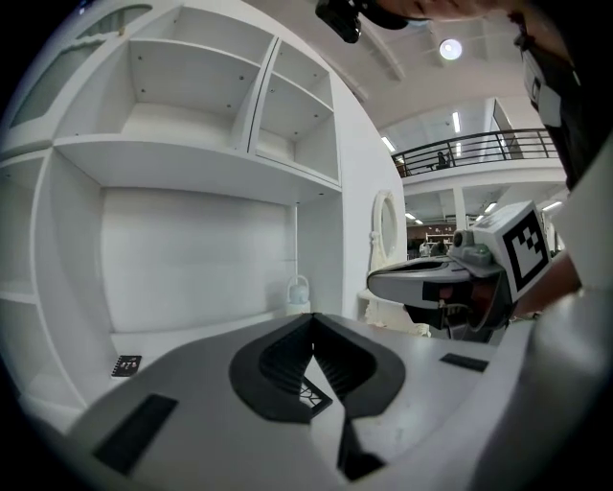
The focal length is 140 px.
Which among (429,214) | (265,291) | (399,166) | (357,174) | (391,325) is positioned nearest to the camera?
(265,291)

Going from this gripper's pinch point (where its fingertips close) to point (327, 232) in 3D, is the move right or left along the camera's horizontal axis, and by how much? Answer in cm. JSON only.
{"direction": "right", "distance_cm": 5.4}

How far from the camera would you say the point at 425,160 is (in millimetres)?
3053

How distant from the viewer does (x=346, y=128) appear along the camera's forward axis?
0.873 metres

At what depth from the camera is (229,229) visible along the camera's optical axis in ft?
1.487

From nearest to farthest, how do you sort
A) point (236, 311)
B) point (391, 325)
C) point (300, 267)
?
1. point (236, 311)
2. point (300, 267)
3. point (391, 325)

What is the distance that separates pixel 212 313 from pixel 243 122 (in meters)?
0.548

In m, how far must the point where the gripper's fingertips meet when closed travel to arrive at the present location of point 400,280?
0.087

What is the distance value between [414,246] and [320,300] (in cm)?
715.9

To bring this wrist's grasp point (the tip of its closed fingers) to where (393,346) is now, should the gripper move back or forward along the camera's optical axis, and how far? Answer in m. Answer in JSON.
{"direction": "back", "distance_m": 0.054}

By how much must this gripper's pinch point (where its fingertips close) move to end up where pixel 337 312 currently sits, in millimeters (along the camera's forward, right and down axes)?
(326, 86, 163)

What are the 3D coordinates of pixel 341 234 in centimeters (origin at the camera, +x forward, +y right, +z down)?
(43.1, 10.0, -3.1)

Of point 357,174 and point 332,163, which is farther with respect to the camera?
point 357,174

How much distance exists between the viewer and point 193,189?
0.352 metres

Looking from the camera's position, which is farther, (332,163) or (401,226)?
(401,226)

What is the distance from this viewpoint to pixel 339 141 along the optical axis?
1.405 ft

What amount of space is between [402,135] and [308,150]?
556.6 cm

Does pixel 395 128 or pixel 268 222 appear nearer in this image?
pixel 268 222

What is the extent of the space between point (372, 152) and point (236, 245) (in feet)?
4.553

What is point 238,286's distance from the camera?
47.0cm

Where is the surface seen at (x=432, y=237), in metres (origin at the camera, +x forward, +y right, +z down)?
(5.367, 5.592, -0.339)

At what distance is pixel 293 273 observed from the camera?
2.042ft

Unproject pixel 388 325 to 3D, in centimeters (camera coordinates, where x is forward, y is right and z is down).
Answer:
(75.5, 48.9, 49.5)

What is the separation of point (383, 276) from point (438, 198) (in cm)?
536.2

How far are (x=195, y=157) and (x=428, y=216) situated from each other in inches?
266.89

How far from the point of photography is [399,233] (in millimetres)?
1528

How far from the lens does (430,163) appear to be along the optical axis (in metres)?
3.022
